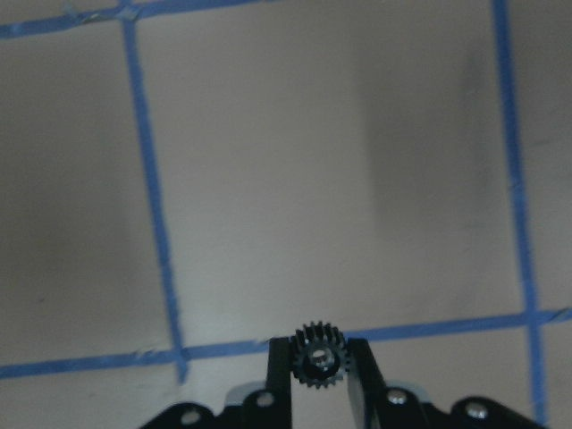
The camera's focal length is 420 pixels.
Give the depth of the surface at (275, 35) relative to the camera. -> 10.7 inches
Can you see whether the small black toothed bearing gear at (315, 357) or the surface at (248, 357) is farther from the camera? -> The surface at (248, 357)
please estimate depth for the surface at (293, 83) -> 10.8 inches
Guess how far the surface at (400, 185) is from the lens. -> 11.0 inches
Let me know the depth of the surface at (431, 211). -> 11.0 inches
